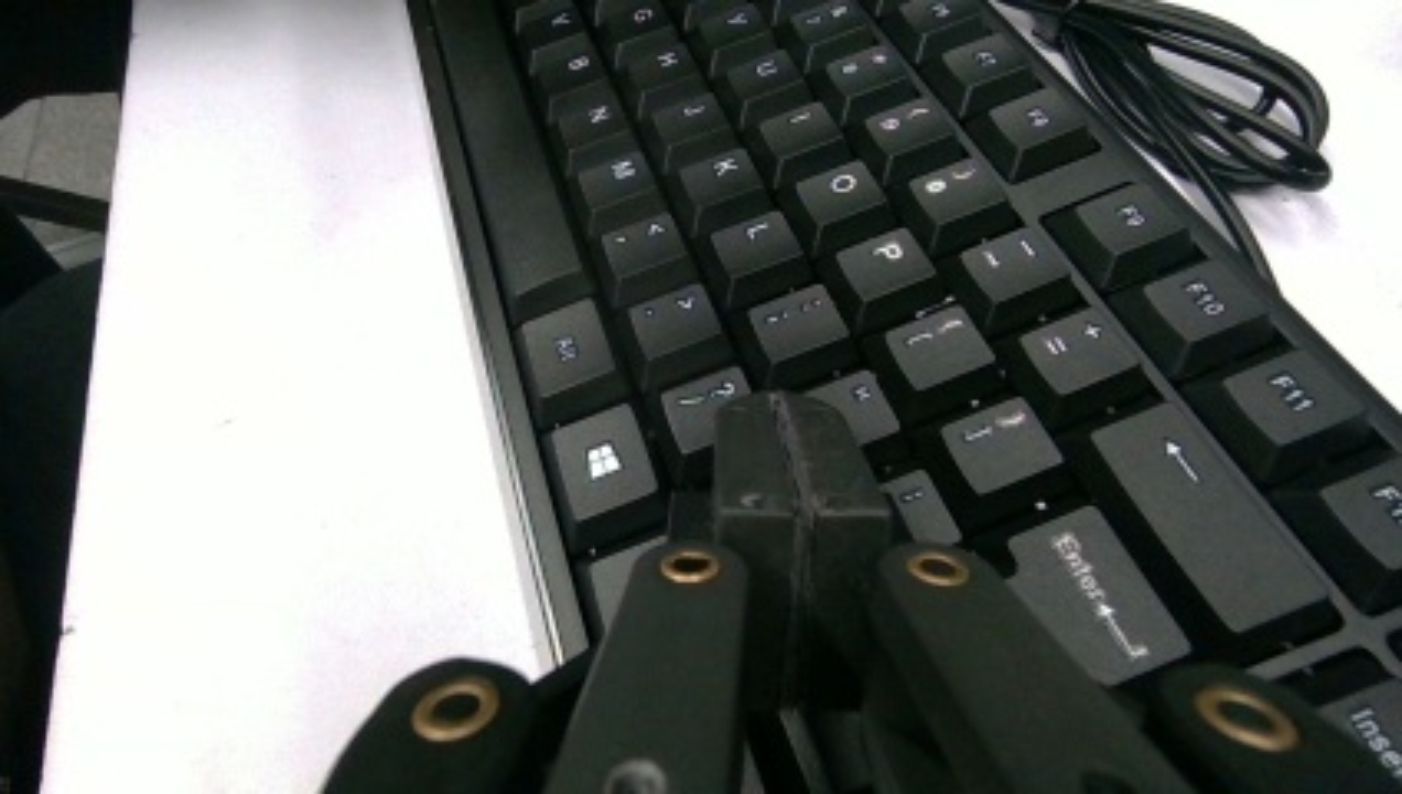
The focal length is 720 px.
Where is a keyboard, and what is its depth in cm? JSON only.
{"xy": [801, 196], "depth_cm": 13.7}
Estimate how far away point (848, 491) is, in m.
0.07
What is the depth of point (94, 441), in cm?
15.3
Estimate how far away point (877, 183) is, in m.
0.14
